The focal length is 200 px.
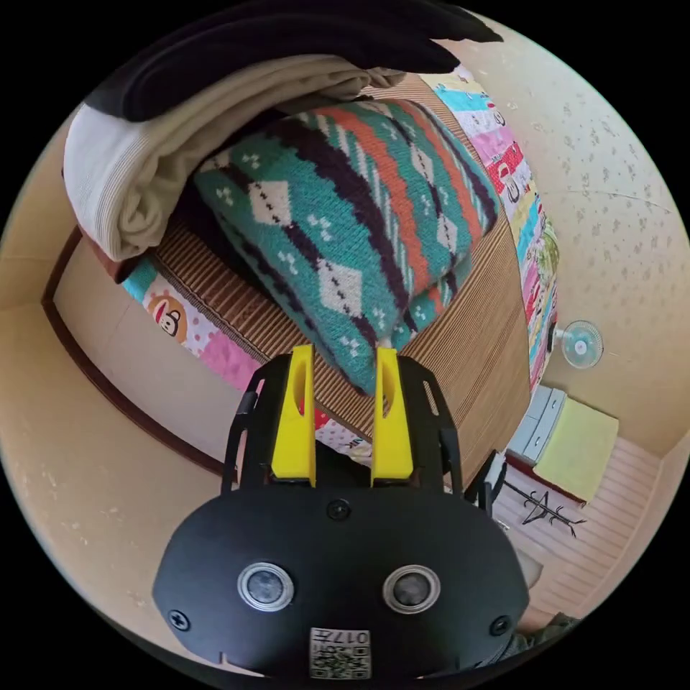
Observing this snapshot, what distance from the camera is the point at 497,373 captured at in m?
0.712

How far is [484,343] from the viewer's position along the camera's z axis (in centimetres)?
59.9

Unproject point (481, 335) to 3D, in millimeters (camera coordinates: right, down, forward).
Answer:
(431, -50, 577)

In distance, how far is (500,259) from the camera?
1.791 ft

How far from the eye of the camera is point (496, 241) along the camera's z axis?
0.513m

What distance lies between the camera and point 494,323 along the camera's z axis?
23.85 inches

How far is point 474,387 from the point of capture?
0.632m

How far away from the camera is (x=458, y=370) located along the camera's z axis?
0.554 m

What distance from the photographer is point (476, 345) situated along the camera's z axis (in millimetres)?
572

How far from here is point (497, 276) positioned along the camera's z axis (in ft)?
1.822
